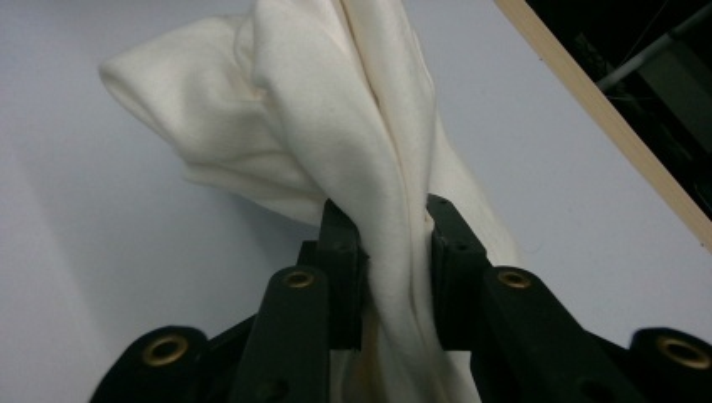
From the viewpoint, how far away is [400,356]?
0.278 feet

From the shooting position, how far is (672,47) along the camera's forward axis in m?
1.16

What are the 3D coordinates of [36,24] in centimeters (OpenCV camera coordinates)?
(-15.4, -8.5, 17.6)

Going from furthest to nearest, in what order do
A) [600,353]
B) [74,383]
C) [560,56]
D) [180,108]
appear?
1. [560,56]
2. [74,383]
3. [180,108]
4. [600,353]

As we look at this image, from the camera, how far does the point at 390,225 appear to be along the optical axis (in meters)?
0.08

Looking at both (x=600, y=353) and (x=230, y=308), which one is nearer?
(x=600, y=353)

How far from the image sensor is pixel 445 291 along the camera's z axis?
0.08m

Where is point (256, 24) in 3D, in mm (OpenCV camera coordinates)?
(-22, -39, 81)

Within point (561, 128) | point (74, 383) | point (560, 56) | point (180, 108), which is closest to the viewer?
point (180, 108)

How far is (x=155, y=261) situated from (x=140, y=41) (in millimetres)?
121

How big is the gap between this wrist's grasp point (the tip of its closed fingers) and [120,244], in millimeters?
112

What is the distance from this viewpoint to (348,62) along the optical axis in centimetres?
8.5

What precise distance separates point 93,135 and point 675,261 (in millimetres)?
385

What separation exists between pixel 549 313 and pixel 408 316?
32 millimetres

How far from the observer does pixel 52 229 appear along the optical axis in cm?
14.3

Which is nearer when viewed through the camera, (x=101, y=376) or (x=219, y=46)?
(x=219, y=46)

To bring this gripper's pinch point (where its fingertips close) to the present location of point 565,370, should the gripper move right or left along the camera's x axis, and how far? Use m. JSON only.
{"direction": "right", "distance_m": 0.019}

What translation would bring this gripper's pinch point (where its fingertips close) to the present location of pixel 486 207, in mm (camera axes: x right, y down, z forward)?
(69, -3, 106)

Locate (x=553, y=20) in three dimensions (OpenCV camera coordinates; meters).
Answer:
(0.806, -0.734, 1.475)

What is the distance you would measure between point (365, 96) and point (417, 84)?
0.054ft

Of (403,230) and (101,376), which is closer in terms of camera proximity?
(403,230)

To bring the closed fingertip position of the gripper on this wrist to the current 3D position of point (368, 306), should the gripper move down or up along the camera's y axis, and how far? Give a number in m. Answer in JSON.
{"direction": "down", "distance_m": 0.019}

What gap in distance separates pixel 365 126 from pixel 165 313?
0.12 m

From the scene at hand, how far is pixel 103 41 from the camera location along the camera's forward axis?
18.4 centimetres

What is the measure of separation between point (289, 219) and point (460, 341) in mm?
116

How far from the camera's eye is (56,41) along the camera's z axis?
6.91 inches

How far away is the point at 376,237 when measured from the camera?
8.4 cm
